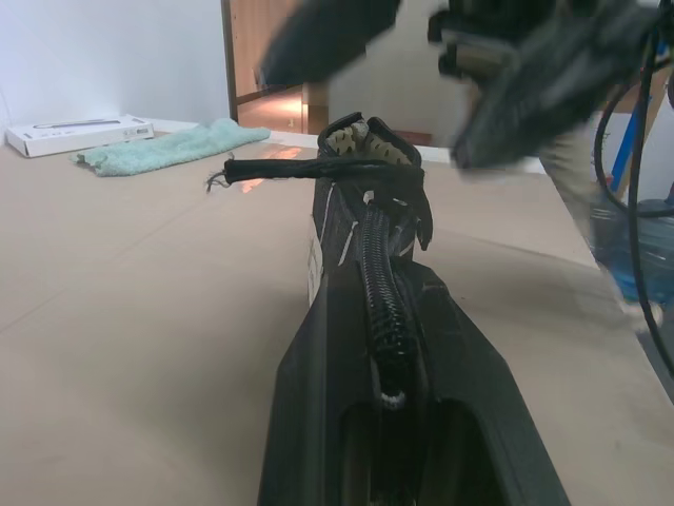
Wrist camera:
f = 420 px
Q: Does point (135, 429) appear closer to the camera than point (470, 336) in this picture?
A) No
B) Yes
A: A) No
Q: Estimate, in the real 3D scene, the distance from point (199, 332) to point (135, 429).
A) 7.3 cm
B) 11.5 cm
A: A) 7.3 cm
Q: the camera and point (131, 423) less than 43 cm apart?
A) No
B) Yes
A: B) Yes
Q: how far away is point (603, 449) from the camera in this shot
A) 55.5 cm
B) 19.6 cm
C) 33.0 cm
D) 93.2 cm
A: B) 19.6 cm
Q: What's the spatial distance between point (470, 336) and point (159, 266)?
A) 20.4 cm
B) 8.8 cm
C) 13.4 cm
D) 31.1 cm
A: D) 31.1 cm
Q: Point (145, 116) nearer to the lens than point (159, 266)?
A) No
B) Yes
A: A) No
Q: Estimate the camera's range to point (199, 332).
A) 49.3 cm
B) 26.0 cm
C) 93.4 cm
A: B) 26.0 cm
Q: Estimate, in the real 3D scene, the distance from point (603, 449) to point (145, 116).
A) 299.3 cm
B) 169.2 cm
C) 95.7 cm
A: C) 95.7 cm
